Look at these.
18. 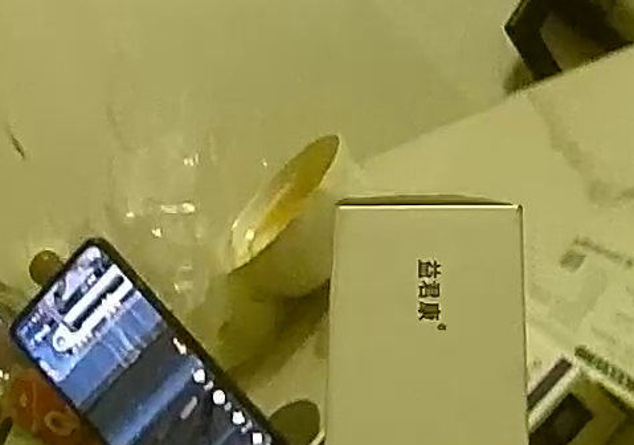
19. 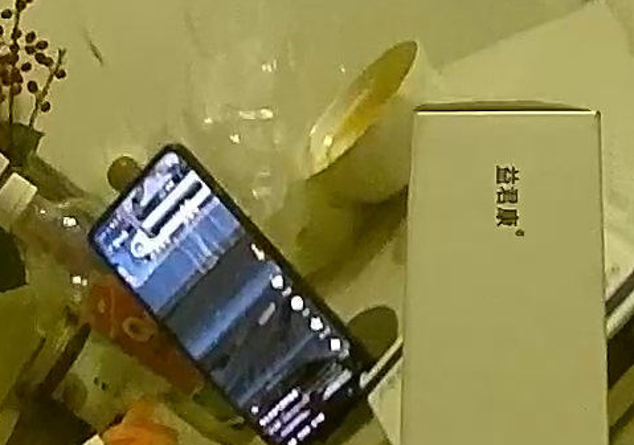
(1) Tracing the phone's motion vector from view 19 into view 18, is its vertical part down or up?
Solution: down
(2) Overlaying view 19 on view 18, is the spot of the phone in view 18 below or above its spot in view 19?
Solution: below
